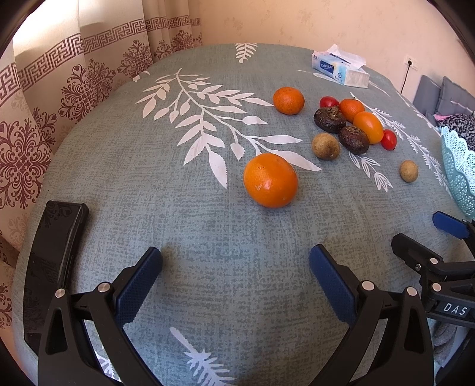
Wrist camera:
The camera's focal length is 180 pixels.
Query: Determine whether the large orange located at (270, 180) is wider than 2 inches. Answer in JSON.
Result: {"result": false}
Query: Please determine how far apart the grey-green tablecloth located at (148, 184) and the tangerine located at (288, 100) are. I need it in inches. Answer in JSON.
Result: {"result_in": 7.0}
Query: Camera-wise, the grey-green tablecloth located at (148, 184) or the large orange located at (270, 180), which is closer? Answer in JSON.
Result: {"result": "large orange"}
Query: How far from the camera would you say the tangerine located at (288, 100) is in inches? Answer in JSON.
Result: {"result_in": 7.4}
